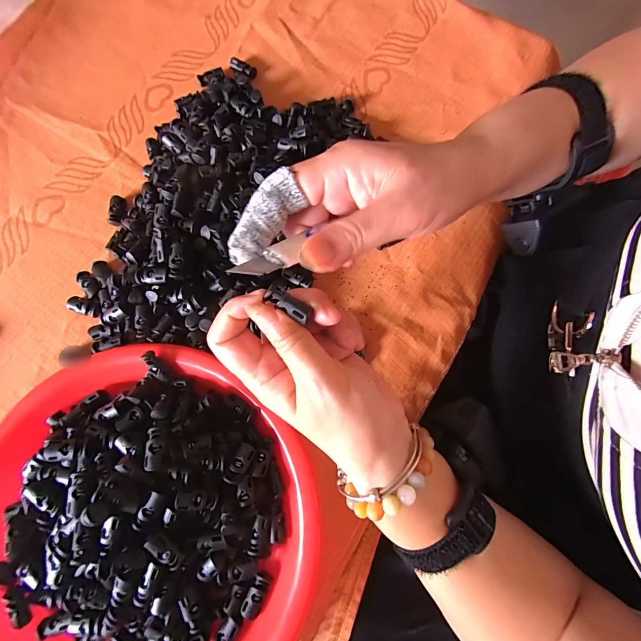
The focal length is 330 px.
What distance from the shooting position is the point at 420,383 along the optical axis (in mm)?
290

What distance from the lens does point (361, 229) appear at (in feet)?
0.511

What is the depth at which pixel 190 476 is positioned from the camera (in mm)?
225

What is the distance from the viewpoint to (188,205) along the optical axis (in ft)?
0.900

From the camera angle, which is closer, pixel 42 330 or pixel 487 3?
pixel 42 330

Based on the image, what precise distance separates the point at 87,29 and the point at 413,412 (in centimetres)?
53.6

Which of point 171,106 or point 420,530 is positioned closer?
point 420,530

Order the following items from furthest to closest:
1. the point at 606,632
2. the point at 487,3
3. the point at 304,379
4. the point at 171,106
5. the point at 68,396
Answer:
the point at 487,3 > the point at 171,106 > the point at 68,396 > the point at 606,632 > the point at 304,379

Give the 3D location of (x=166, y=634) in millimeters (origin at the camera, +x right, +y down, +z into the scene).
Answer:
(-105, 213, 222)

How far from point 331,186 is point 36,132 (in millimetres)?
363

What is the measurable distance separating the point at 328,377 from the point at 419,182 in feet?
0.346

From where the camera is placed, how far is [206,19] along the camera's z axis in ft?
1.181

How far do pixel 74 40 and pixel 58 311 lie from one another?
1.021 ft

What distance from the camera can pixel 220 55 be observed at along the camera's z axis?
0.351 metres

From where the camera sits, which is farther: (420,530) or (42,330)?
(42,330)

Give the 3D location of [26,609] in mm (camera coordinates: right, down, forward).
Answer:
(-213, 209, 237)

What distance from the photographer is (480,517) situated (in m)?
0.196

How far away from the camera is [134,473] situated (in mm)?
217

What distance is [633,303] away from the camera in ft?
0.549

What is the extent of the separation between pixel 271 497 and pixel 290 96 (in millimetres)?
380

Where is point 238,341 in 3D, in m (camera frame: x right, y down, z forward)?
(-0.045, 0.012, 0.180)

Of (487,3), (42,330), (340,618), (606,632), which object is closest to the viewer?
(606,632)

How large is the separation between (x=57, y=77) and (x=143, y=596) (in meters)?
0.490
